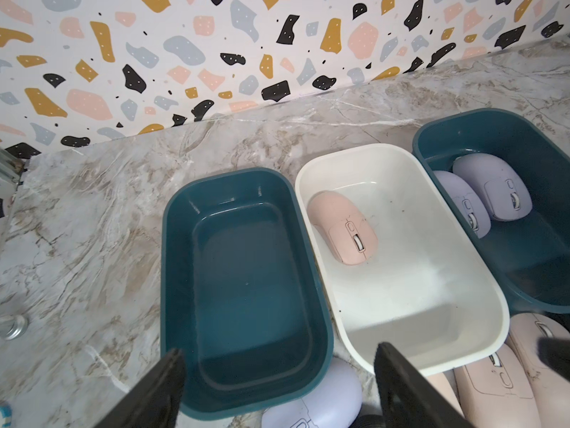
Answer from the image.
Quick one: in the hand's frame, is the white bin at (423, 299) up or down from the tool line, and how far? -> 12.2 centimetres down.
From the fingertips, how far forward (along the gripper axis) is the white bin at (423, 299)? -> Roughly 15.9 centimetres.
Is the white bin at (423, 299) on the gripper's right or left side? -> Right.
